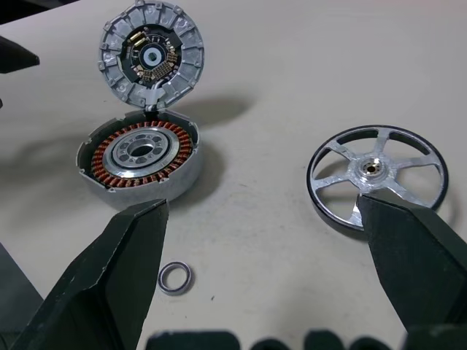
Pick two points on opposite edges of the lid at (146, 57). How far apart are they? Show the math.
True size ≈ 8.9 cm
Edges: (109, 86), (194, 22)
Apparent size = sqrt((194 - 109)^2 + (86 - 22)^2) = 106 px
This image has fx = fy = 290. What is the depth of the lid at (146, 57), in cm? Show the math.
Depth = focal length * true size / apparent size = 290 * 8.9 / 106 = 24.3 cm
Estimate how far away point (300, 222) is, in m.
0.20
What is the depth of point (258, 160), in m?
0.24
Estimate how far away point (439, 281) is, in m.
0.06
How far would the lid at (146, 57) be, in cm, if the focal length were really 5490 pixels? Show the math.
Depth = focal length * true size / apparent size = 5490 * 8.9 / 106 = 461.0 cm
